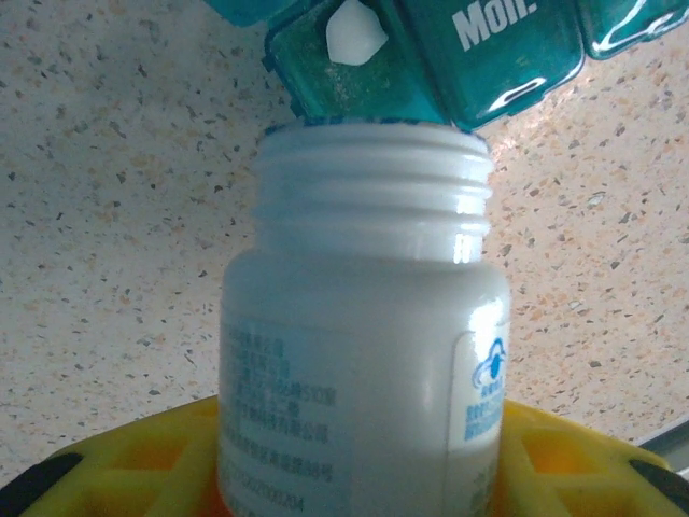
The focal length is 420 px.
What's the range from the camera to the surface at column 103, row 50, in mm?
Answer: Maybe 100 millimeters.
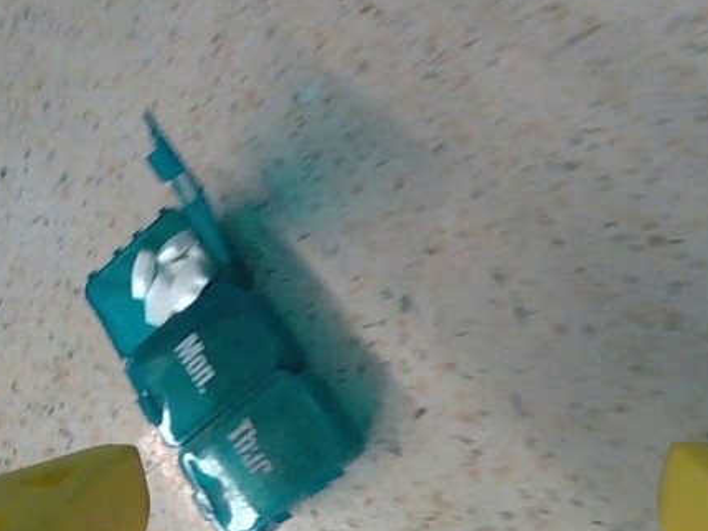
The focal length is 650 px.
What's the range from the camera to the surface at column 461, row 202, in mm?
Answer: Maybe 178 millimeters.
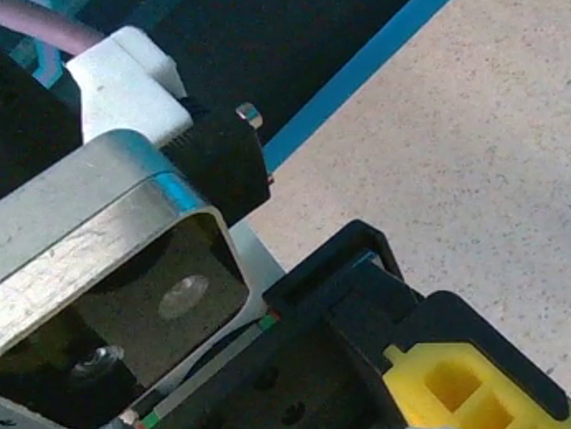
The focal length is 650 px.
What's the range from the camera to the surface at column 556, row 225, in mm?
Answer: Maybe 406 millimeters.
